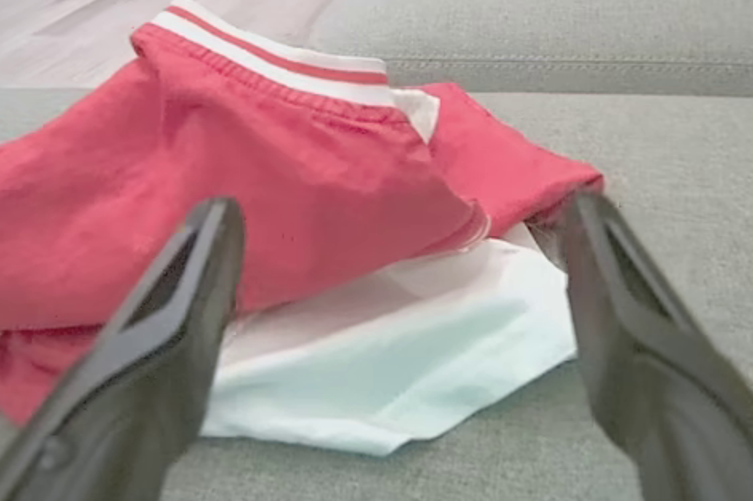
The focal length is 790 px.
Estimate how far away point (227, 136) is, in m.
0.231
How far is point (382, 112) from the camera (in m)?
0.230
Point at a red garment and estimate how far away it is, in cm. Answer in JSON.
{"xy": [370, 169], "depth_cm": 22.4}
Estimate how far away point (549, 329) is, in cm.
22.9
